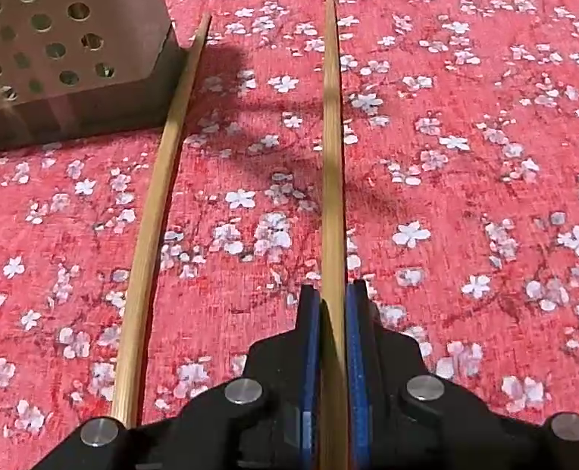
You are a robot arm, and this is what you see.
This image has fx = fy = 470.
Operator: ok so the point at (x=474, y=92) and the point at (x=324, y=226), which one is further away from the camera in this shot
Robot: point at (x=474, y=92)
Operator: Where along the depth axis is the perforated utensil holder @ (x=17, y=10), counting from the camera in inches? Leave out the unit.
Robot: 5.6
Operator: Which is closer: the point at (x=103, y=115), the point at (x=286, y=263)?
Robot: point at (x=286, y=263)
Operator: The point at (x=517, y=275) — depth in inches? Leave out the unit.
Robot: 5.0
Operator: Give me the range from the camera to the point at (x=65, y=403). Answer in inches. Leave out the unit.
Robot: 5.0
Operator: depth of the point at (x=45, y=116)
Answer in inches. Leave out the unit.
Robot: 7.4
